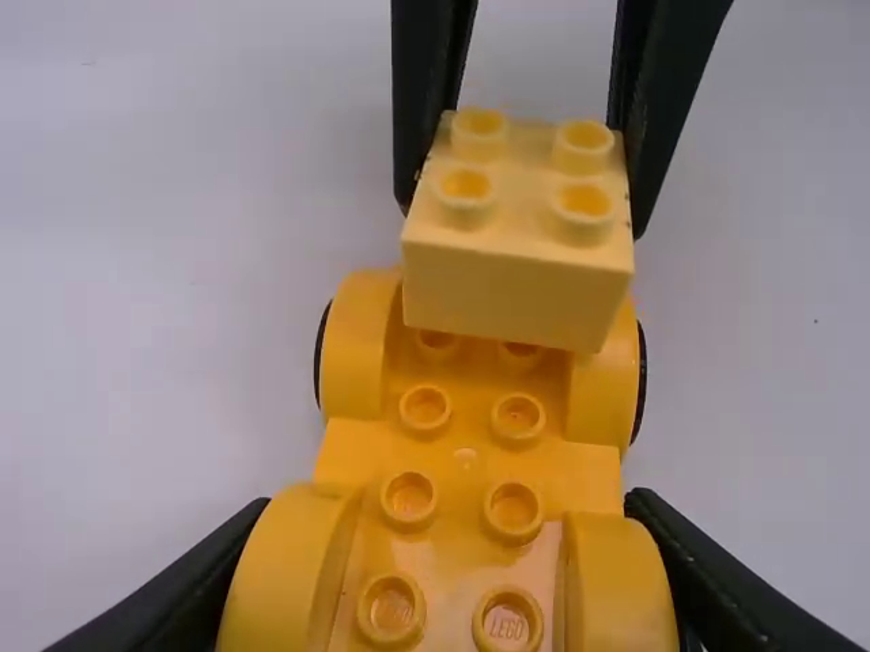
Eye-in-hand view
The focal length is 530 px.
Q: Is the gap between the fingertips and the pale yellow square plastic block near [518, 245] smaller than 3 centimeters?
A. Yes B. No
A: B
